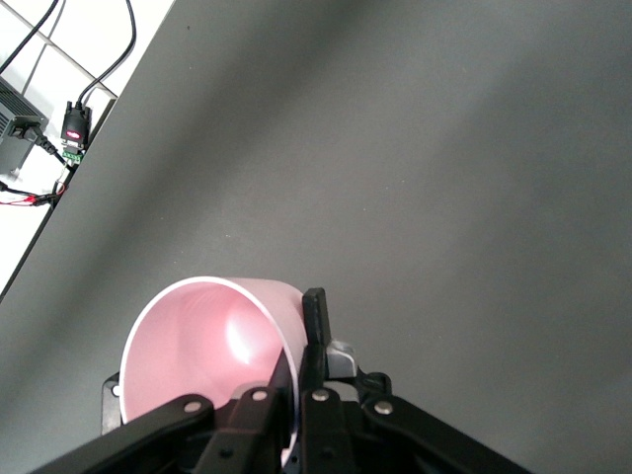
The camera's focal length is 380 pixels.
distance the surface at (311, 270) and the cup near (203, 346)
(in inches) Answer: Somewhere around 15.1 inches.
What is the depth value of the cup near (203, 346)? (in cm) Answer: It's roughly 19.3 centimeters from the lens.
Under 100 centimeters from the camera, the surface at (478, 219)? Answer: Yes.
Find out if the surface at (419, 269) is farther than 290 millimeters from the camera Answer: Yes.
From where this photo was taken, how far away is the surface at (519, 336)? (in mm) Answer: I'd say 552 millimeters.
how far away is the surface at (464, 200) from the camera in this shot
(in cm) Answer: The surface at (464, 200) sits about 51.0 centimeters away.
